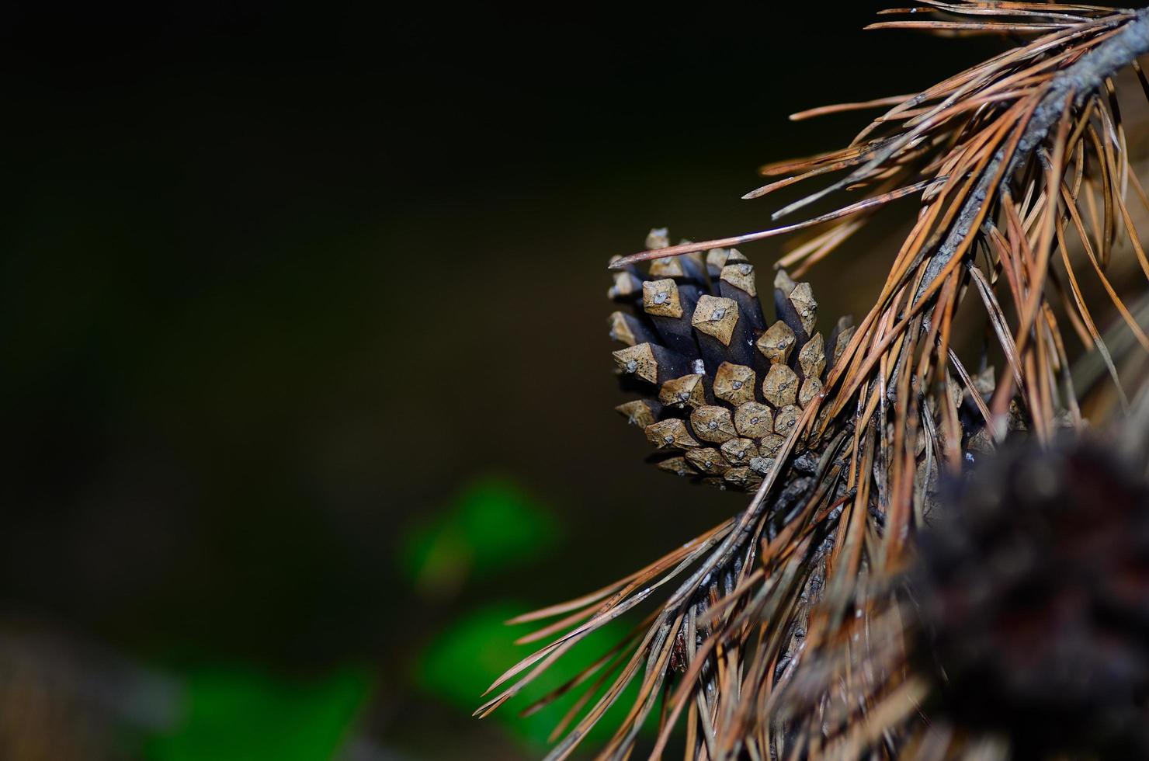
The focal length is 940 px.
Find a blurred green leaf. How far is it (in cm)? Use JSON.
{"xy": [498, 653], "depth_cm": 21.8}
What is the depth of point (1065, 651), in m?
0.067
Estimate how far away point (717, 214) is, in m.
0.309
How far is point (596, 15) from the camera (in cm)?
31.1
